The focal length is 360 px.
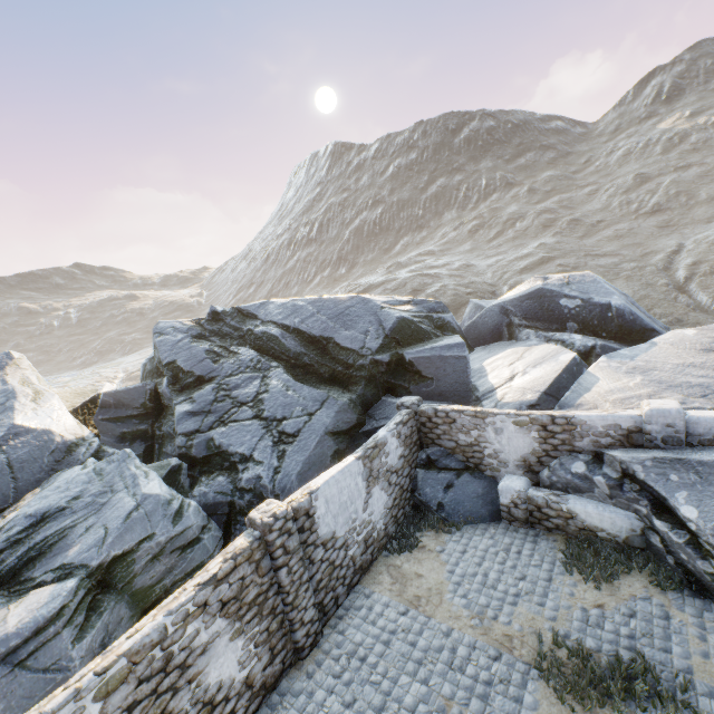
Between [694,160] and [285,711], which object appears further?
[694,160]

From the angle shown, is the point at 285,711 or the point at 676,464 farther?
the point at 676,464

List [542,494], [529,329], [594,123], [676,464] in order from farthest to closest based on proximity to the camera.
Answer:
[594,123]
[529,329]
[542,494]
[676,464]

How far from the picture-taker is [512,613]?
24.6 feet

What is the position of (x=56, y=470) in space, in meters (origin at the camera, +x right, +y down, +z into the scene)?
(-9.80, 3.69, 11.63)

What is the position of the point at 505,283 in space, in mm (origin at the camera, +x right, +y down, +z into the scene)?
(15279, -7497, 36625)

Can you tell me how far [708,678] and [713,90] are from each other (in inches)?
3954

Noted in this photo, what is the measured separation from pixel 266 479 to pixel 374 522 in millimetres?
3383

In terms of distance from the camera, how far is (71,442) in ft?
40.9

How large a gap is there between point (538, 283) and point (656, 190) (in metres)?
45.6

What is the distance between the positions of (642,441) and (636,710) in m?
5.13

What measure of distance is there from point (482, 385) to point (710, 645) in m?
8.79

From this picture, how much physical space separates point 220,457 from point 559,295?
16235 mm

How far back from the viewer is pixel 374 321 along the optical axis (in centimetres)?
1542

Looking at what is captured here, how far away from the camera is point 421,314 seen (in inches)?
675

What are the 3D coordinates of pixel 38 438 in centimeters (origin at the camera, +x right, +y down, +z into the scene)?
(-1049, 270, 1176)

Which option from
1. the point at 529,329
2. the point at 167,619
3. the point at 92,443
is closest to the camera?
the point at 167,619

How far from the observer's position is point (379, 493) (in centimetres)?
982

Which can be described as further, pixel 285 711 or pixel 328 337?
pixel 328 337

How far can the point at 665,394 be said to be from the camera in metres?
10.6

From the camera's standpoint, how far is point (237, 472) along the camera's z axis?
1114 centimetres

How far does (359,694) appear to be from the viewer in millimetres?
6547

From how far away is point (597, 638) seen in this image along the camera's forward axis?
22.0 feet
